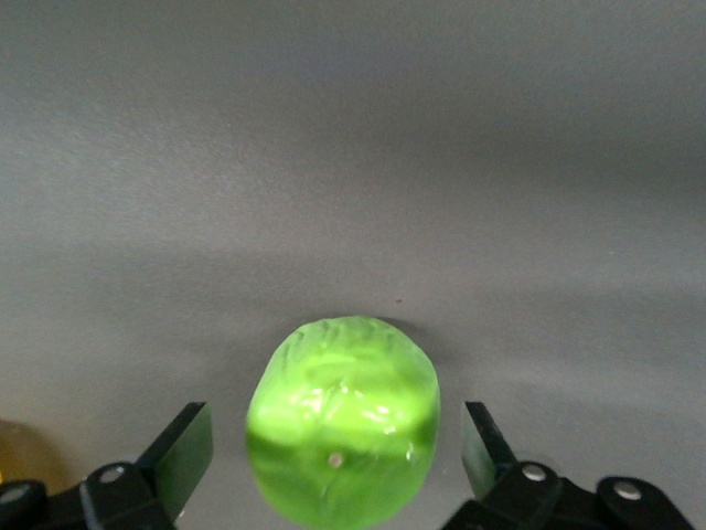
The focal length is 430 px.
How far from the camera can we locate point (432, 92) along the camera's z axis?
176 millimetres

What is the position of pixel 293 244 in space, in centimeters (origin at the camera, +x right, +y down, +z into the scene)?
(-2.7, -1.0, 18.4)

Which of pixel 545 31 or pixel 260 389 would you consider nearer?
pixel 260 389

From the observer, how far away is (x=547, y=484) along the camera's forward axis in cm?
9.9

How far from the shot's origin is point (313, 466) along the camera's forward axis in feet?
0.41

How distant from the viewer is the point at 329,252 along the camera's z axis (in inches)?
7.22

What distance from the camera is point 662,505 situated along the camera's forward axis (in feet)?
0.30

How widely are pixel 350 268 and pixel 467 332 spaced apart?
0.06m

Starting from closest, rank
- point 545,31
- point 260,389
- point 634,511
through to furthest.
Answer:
1. point 634,511
2. point 260,389
3. point 545,31

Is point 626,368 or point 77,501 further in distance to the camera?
point 626,368

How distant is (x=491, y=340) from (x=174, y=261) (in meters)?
0.14

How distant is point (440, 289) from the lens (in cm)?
18.3

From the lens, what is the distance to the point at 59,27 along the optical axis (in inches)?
7.05

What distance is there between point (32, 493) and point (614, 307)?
207mm

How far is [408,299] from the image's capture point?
18.4cm

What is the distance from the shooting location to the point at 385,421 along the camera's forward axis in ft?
0.41

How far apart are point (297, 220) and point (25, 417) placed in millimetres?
156

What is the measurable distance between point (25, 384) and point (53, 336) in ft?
0.09

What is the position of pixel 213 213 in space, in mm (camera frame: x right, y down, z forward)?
(-61, -23, 184)

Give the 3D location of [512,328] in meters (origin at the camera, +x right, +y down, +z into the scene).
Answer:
(0.067, 0.027, 0.184)

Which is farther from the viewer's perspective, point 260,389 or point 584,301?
point 584,301

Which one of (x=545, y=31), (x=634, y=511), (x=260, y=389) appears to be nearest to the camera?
(x=634, y=511)

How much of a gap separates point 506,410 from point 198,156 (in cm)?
17.4
